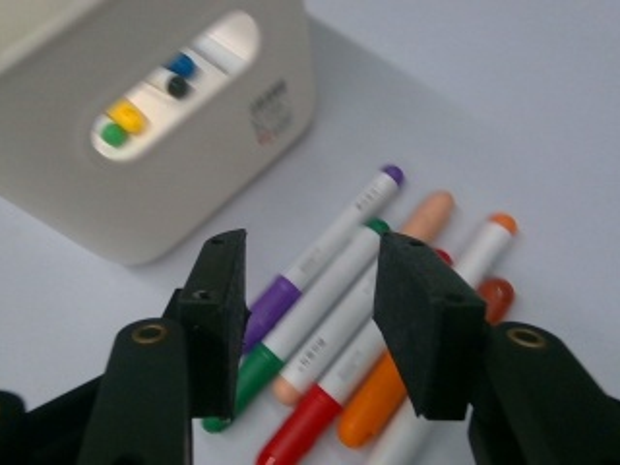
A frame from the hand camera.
I need the actual distance from the surface at column 210, row 186 to the surface at column 92, row 326, not the on-screen one. Answer: 10.8 centimeters.
In the actual world, the surface at column 570, row 305 is how far from the surface at column 258, row 334? Answer: 15.0 centimeters.
Work out how far the surface at column 570, row 305 is from the camera's viewpoint. Answer: 21.1 centimeters.
Is the surface at column 512, row 68 nearer the camera than the surface at column 500, row 272, or is it the reverse? Answer: The surface at column 500, row 272.
What's the depth to the surface at column 258, row 334? Answer: 20.9 centimeters.
Which object lies further away from the lens, the surface at column 303, row 351 or the surface at column 92, row 326? Answer: The surface at column 92, row 326.
How far back from the lens is the surface at column 210, row 186? Answer: 22.6 centimeters.
